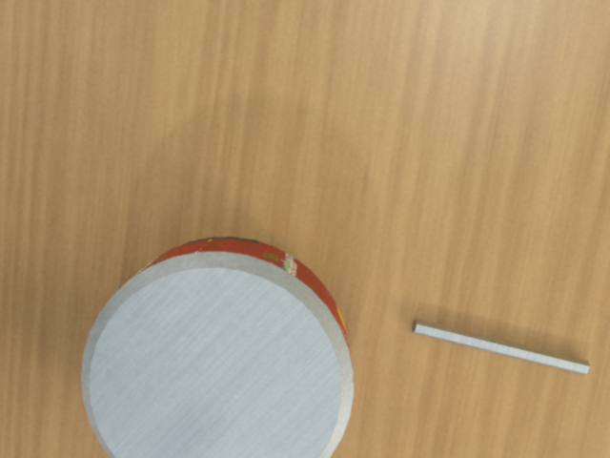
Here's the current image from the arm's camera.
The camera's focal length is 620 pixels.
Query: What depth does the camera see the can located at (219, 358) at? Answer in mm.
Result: 186 millimetres from the camera.
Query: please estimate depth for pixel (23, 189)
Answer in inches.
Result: It's about 8.4 inches away.
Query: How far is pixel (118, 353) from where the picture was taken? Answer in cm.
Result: Its depth is about 18.6 centimetres.
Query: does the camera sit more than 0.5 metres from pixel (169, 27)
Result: No.
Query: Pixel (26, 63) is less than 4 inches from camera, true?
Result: No.
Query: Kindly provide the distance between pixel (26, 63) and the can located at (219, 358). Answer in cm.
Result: That's roughly 11.8 centimetres.
